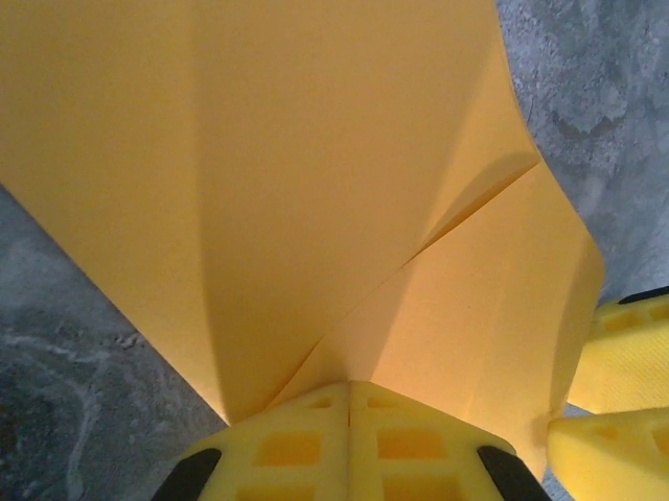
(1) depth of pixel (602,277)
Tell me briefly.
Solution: By my estimate, pixel (602,277) is 14.6 centimetres from the camera.
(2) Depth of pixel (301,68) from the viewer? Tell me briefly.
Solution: Pixel (301,68) is at a depth of 7.1 centimetres.
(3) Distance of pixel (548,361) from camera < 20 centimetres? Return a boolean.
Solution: true
